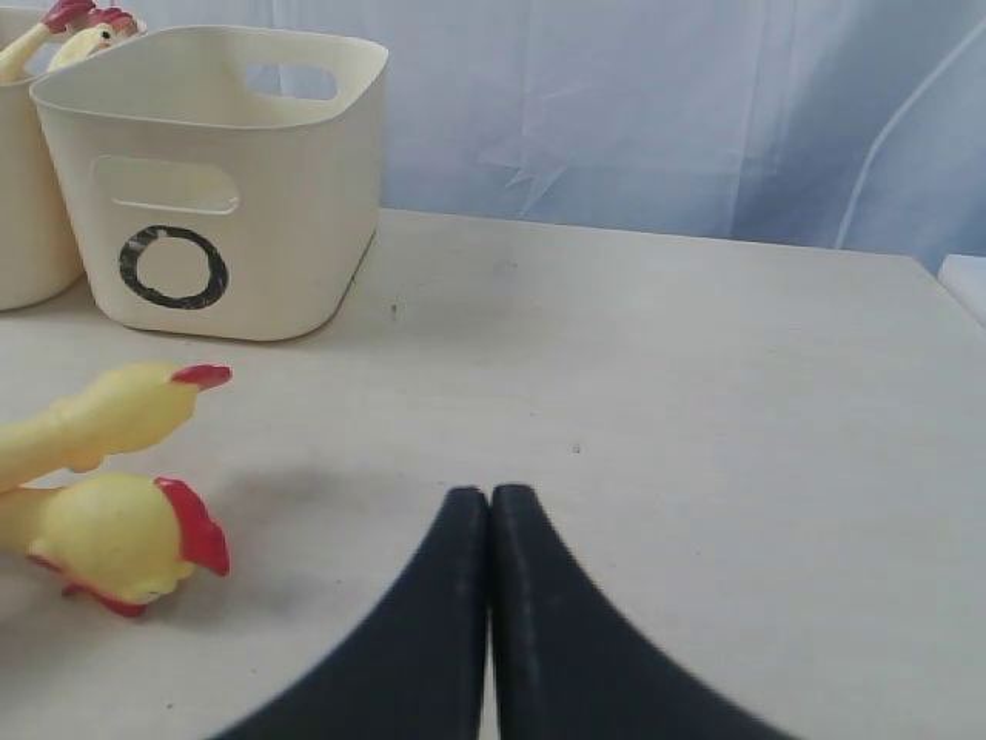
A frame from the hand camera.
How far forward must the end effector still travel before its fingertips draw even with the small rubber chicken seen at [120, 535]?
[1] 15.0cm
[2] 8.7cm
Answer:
1
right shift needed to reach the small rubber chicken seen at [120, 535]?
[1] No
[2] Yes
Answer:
1
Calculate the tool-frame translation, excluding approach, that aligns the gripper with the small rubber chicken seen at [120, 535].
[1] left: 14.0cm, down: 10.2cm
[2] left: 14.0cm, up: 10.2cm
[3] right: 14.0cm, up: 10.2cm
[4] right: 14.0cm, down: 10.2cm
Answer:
1
